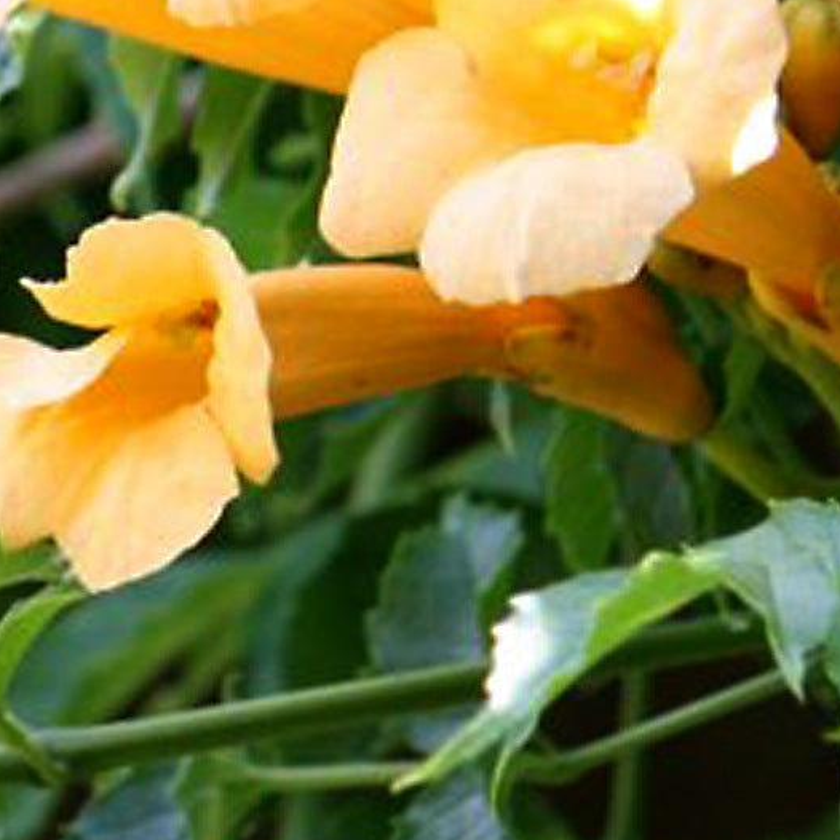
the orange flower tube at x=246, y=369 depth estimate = 0.64 m
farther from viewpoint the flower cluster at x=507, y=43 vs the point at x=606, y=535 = the point at x=606, y=535
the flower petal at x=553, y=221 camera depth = 0.62 m
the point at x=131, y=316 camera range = 0.67 m
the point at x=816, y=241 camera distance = 0.68 m
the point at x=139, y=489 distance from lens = 0.66 m
